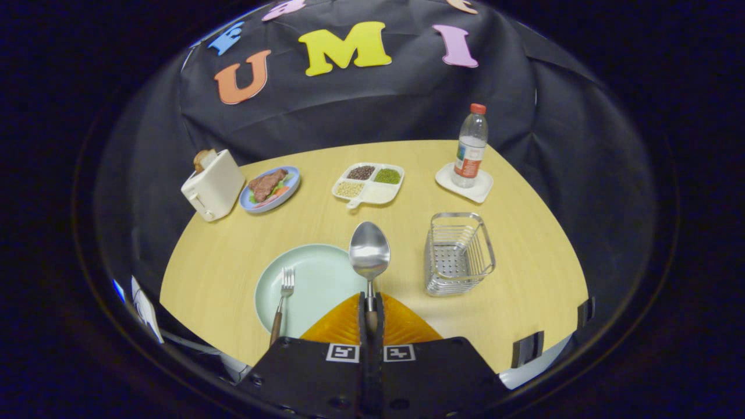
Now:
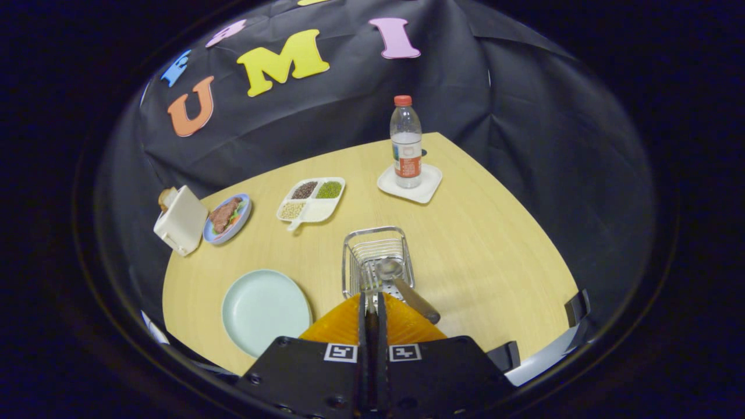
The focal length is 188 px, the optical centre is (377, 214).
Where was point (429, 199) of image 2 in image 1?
[483, 200]
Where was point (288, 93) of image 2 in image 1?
[346, 79]
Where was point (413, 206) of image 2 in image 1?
[468, 204]
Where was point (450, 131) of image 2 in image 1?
[495, 142]
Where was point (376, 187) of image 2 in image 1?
[434, 181]
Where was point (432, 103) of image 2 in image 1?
hidden
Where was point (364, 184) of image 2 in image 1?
[421, 177]
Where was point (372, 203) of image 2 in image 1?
[430, 195]
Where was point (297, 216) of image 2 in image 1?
[356, 196]
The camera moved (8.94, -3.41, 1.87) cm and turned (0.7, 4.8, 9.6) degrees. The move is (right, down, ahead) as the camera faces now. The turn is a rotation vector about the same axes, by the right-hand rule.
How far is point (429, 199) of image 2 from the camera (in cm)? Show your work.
Same point in image 1: (483, 200)
Lens distortion: too large to triangulate
Depth by eye ~ 37.8 cm
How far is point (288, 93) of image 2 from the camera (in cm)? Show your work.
Same point in image 1: (346, 79)
Lens distortion: too large to triangulate
Depth by eye ~ 51.3 cm
